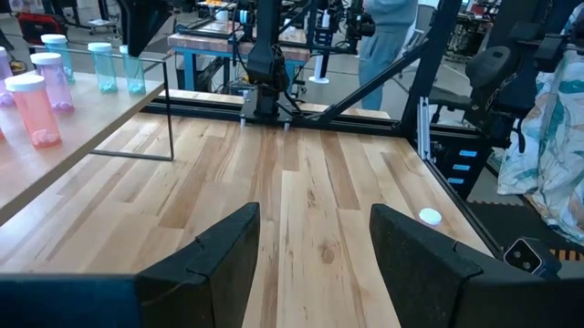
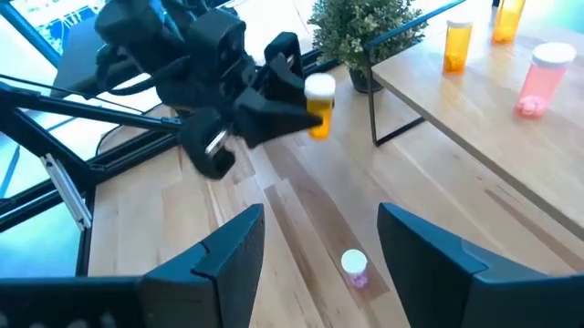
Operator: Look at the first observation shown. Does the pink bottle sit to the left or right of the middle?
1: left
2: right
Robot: 1
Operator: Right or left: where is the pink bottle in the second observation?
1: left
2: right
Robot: 2
